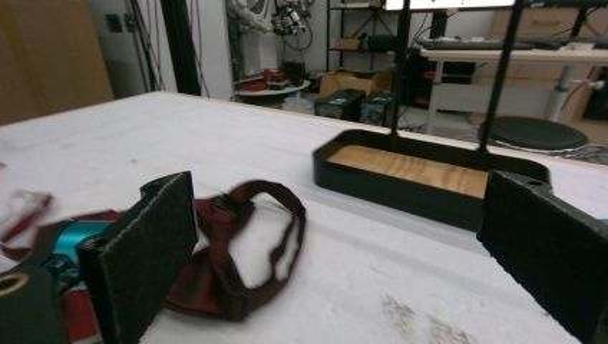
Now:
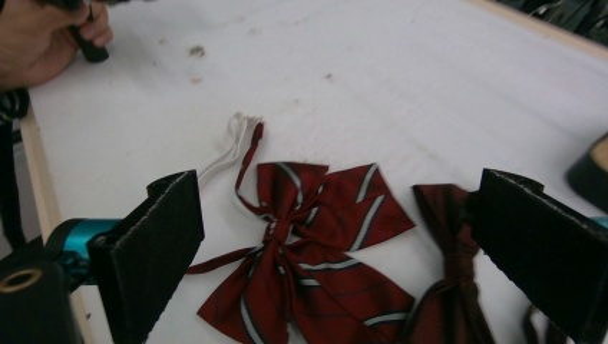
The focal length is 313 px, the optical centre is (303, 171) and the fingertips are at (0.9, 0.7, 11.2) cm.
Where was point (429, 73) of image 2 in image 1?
[220, 146]
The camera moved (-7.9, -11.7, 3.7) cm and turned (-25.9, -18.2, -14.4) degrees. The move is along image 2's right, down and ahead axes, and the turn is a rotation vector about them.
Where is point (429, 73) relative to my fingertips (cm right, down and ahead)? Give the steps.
Same point in image 1: (220, 146)
Lens distortion: small
With the camera's turn undone = (220, 146) rotated by (25.9, 18.2, 14.4) degrees = (347, -20)
Disparity in y = -20 − 73 = -93 px
Pixels from centre = -20 − 171 = -191 px
Depth = (focal length × move down − pixels from centre × move ahead) ÷ disparity = (313 × (-11.7) − (-191) × 3.7) ÷ (-93) = (-3662.1 − (-706.7)) ÷ (-93) = -2955.4 ÷ (-93) = 31.8 cm
Right of the camera = (x − centre x) × depth ÷ focal length = (429 − 303) × 31.8 ÷ 313 = 12.8 cm
Down from the camera = (y − centre y) × depth ÷ focal length = (73 − 171) × 31.8 ÷ 313 = -10.0 cm
From the fingertips = (right, down, depth) − fingertips = (12.8, -10.0, 31.8) − (0.9, 0.7, 11.2) = (11.9, -10.7, 20.6) cm
Would closing now pinch that exact spot? no
